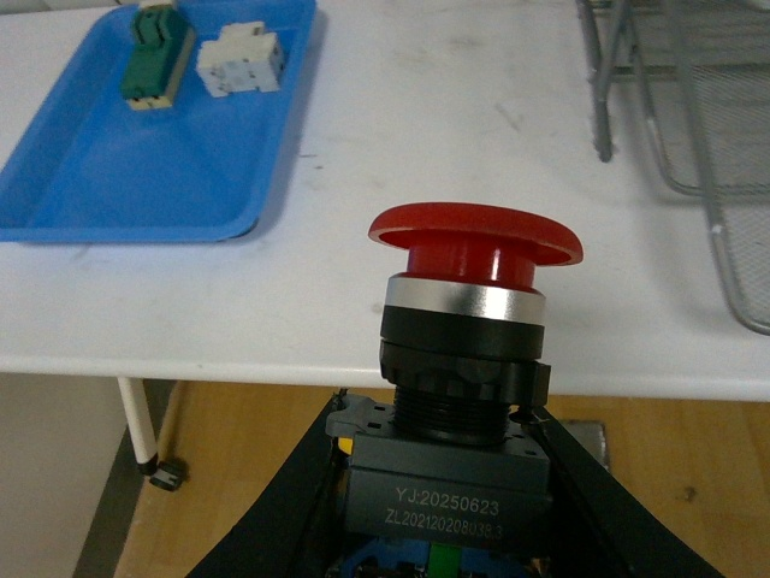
Which direction would be a mistaken instruction for sliding from the button near 475,236 over to the white terminal block near 243,63 in this image, right or left?
=> right
To check whether a tray fits between them, you run a ruler from the white terminal block near 243,63 toward the button near 475,236. Which way in the picture does it point, left or right?
=> right
If a horizontal line swept up the image from its bottom edge, which would it touch first, the white terminal block near 243,63 or the button near 475,236?
=> the button
If someone denied that the white terminal block near 243,63 is farther from the camera than the button near 475,236, would they be wrong or right?
=> wrong
